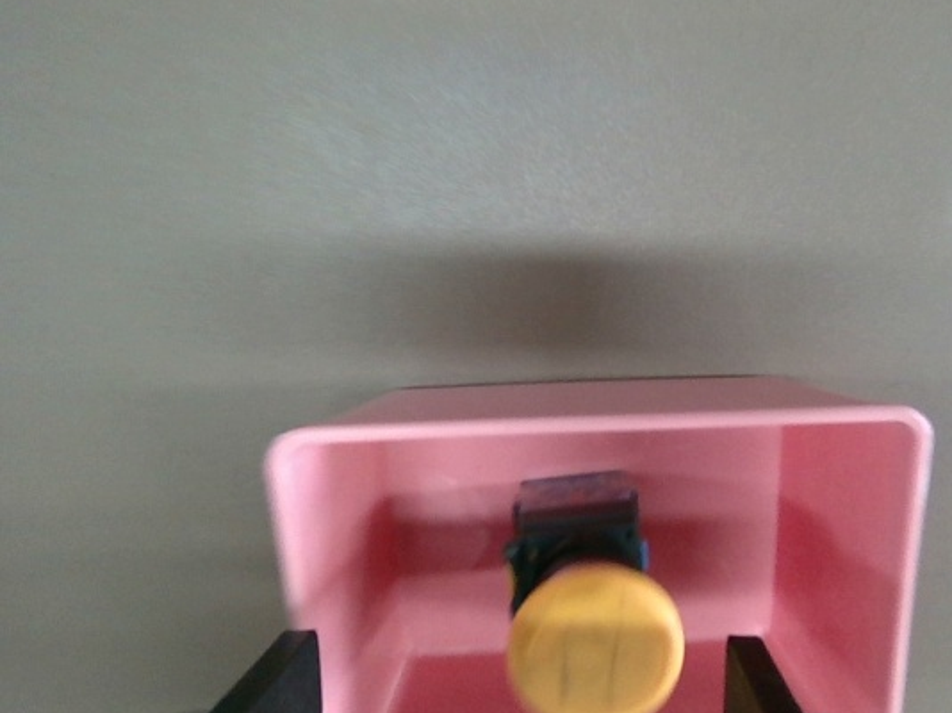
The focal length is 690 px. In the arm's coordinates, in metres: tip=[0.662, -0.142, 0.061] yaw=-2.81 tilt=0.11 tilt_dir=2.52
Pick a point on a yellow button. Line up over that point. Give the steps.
Yellow button: pixel (596, 644)
Spot straight below the gripper: (529, 653)
Error right in the picture: about 0.015 m
Error up in the picture: about 0.010 m
Picture right, in the arm's axes = (cos(yaw), sin(yaw)) = (cos(-2.81), sin(-2.81)) = (-0.946, -0.326)
Picture up, in the arm's axes = (-sin(yaw), cos(yaw)) = (0.326, -0.946)
Move = error right * picture right + error up * picture up = 0.015 * (-0.946, -0.326) + 0.010 * (0.326, -0.946) = (-0.011, -0.014) m
Goal = tip + move = (0.662, -0.142) + (-0.011, -0.014) = (0.651, -0.156) m
Distance to move = sqrt((-0.011)^2 + (-0.014)^2) = 0.018 m
Lined up before the move (within 0.02 m)? 0.018 < 0.02, so yes
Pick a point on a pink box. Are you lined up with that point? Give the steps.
Pink box: pixel (781, 489)
Spot straight below the gripper: (529, 653)
Error right in the picture: about 0.084 m
Error up in the picture: about 0.017 m
Picture right, in the arm's axes = (cos(yaw), sin(yaw)) = (cos(-2.81), sin(-2.81)) = (-0.946, -0.326)
Picture up, in the arm's axes = (-sin(yaw), cos(yaw)) = (0.326, -0.946)
Move = error right * picture right + error up * picture up = 0.084 * (-0.946, -0.326) + 0.017 * (0.326, -0.946) = (-0.074, -0.043) m
Goal = tip + move = (0.662, -0.142) + (-0.074, -0.043) = (0.588, -0.185) m
Distance to move = sqrt((-0.074)^2 + (-0.043)^2) = 0.086 m
Lined up (within 0.02 m)? 0.086 >= 0.02, so no
